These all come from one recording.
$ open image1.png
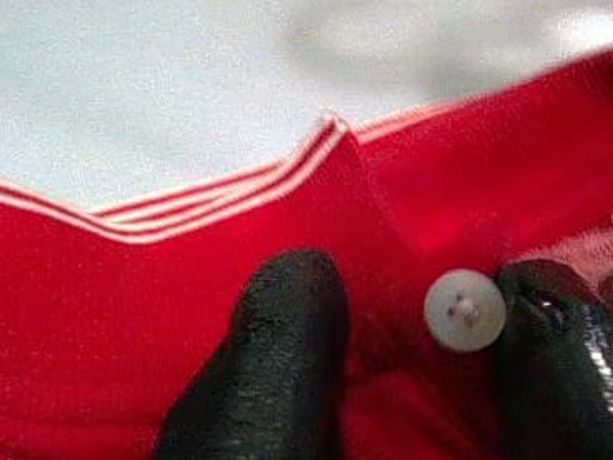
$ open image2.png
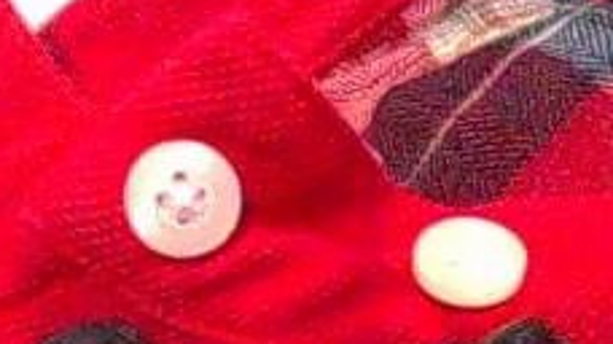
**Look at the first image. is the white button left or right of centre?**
right

